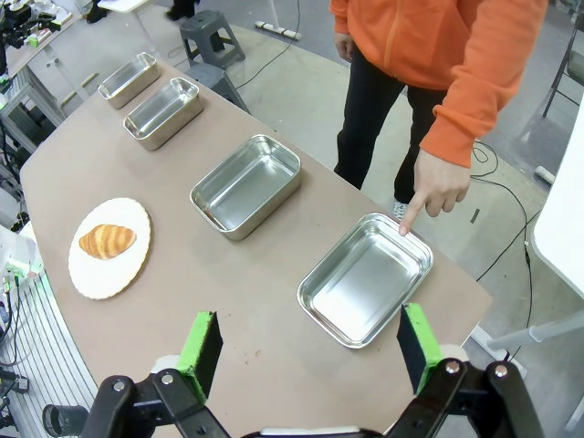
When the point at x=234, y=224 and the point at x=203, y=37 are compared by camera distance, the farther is the point at x=203, y=37.
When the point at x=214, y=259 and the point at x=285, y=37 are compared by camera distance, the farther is the point at x=285, y=37.
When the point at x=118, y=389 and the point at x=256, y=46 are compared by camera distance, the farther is the point at x=256, y=46.
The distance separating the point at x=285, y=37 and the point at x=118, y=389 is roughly 2741 mm.
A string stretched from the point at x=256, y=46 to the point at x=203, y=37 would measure 573 mm.
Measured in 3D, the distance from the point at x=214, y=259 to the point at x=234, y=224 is 72 mm.
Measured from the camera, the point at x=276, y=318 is 496 mm away.
